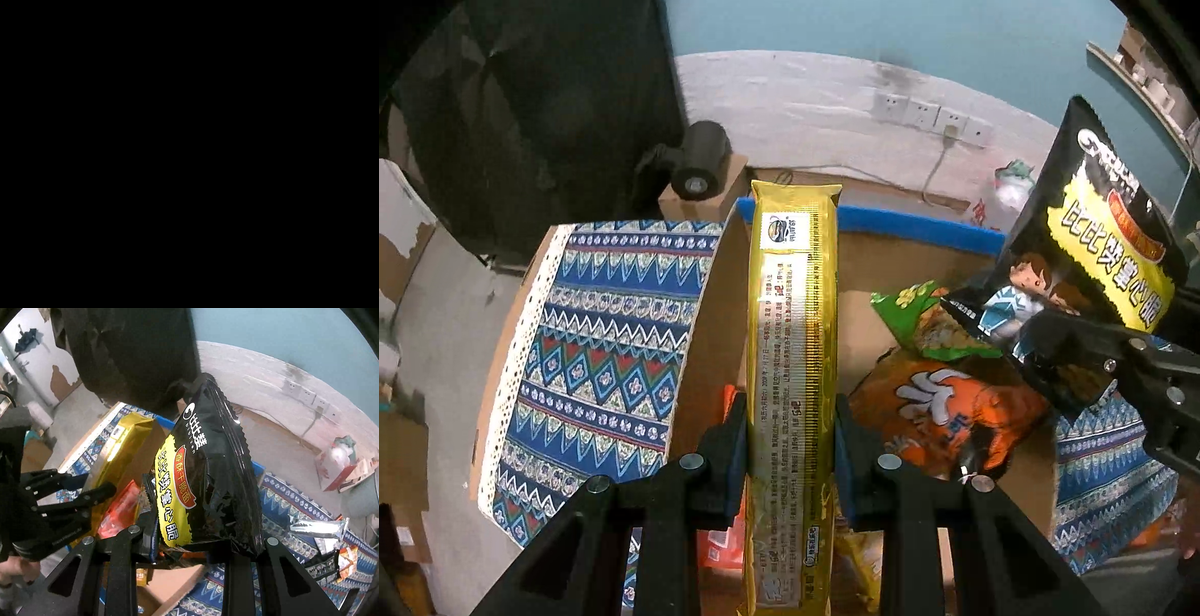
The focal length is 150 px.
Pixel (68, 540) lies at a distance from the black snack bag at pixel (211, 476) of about 12.3 cm.
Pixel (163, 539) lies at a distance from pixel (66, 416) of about 193.6 cm.
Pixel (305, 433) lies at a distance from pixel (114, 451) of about 91.6 cm.
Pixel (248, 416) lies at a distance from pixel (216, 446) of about 92.1 cm.
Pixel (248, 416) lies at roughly 86.9 cm from the camera.
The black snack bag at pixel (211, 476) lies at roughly 6.4 cm from the camera.
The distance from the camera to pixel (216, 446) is 6.5 cm.
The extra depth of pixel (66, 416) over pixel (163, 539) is 120.9 cm.
